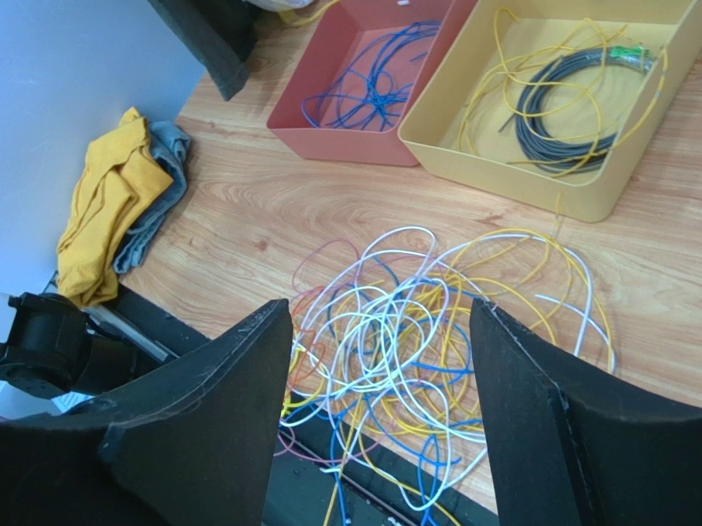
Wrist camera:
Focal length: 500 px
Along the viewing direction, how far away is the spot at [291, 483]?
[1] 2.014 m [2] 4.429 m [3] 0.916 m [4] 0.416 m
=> 4
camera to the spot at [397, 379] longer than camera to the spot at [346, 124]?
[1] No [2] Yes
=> 1
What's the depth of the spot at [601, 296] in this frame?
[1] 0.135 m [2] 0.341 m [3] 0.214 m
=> 2
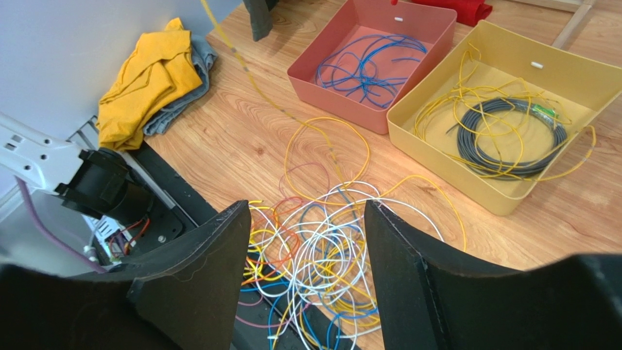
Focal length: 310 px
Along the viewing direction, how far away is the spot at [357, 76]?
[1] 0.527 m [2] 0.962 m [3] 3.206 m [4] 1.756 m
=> 1
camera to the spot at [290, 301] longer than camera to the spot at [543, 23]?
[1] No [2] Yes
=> 1
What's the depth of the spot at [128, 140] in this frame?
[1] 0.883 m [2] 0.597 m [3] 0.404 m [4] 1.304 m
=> 2
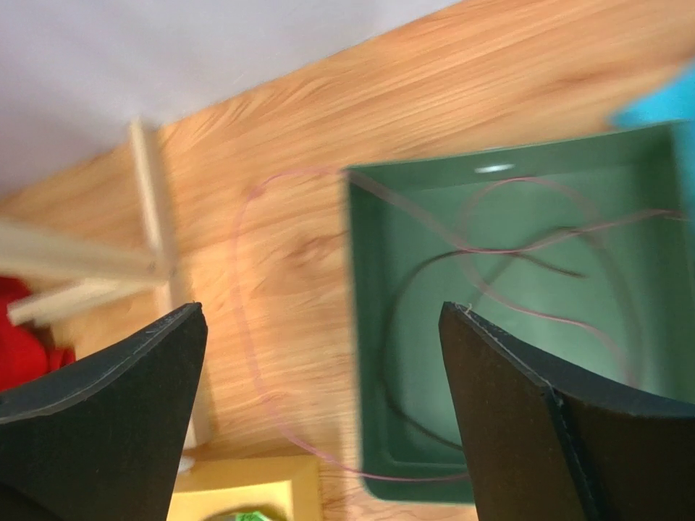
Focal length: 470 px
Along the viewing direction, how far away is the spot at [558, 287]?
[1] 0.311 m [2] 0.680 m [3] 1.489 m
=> 1
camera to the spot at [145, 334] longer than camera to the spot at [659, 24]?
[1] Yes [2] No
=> 2
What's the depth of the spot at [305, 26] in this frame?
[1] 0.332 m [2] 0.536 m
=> 1
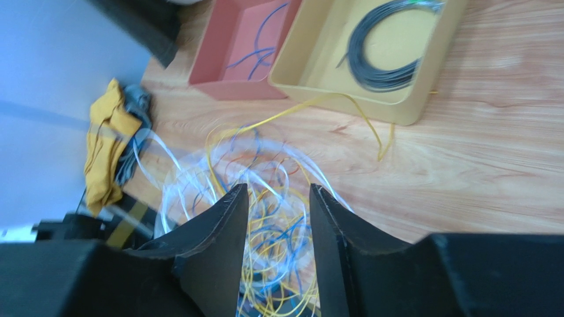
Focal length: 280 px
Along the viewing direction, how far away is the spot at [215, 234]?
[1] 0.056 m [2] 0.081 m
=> 2
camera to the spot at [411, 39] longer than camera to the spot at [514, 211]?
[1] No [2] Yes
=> 2
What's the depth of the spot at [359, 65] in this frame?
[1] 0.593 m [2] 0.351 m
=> 2
